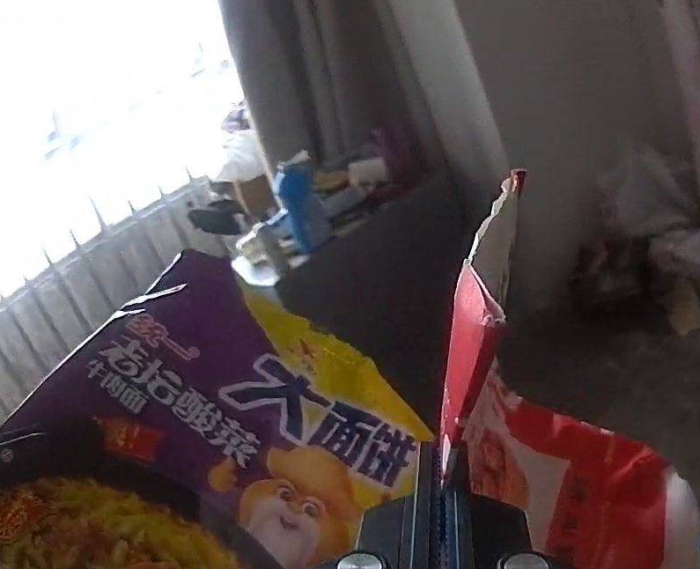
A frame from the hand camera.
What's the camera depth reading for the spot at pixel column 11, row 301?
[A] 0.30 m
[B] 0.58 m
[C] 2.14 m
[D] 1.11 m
[C] 2.14 m

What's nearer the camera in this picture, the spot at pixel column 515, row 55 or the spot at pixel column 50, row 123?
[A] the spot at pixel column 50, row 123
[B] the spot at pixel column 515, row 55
[B] the spot at pixel column 515, row 55

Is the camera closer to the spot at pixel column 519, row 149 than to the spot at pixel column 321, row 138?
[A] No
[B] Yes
[B] Yes

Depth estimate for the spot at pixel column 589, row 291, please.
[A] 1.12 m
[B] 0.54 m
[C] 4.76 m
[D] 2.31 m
[A] 1.12 m

